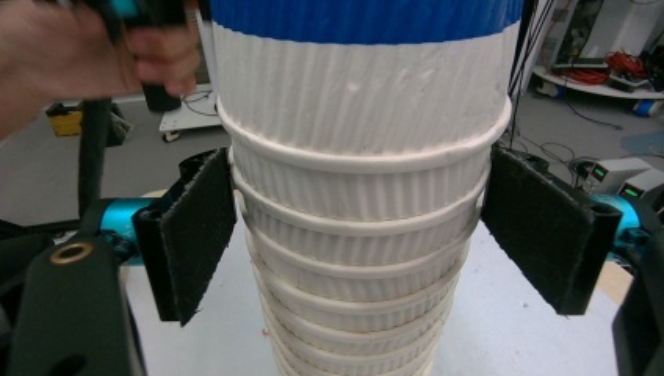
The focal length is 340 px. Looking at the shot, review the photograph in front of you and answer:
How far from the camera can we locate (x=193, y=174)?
0.087 meters

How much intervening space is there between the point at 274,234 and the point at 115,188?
69.23 inches

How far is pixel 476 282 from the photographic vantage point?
38.2cm

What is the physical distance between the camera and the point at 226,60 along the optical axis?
71mm

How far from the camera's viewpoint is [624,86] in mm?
2315

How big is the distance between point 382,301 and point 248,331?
11.22 inches

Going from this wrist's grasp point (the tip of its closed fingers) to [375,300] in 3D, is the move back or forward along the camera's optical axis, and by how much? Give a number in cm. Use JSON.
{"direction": "back", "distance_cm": 2.0}

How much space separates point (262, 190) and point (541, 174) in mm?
68

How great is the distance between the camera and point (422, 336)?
4.51 inches

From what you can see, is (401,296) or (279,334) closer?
(401,296)

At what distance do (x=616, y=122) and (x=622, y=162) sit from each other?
94.2 centimetres

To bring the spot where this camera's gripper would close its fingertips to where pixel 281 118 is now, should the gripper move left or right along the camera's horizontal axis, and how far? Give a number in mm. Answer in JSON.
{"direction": "left", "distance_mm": 19}

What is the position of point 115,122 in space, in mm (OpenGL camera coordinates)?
(-1177, 351, -1839)

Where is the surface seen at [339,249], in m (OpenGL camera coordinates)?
(0.002, -0.015, -0.082)

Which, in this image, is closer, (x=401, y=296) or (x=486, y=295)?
(x=401, y=296)

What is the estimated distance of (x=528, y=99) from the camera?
2.549 meters

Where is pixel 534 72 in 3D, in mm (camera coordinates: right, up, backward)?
(1583, 894, -2635)

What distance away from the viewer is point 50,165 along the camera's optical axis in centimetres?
171.3

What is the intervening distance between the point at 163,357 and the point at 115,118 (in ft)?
6.336

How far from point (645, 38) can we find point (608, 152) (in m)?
1.355

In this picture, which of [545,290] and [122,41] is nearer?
[545,290]

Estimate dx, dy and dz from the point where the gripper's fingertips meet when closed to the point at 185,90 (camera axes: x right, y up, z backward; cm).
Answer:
(-11.4, 7.7, -13.3)

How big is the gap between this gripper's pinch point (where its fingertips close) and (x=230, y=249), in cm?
34.6

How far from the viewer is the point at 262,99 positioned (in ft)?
0.223

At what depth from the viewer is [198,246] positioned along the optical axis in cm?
8.4

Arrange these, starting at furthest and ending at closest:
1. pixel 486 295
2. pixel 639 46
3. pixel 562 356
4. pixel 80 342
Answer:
1. pixel 639 46
2. pixel 486 295
3. pixel 562 356
4. pixel 80 342

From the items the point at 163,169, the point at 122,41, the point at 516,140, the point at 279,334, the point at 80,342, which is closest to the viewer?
the point at 80,342
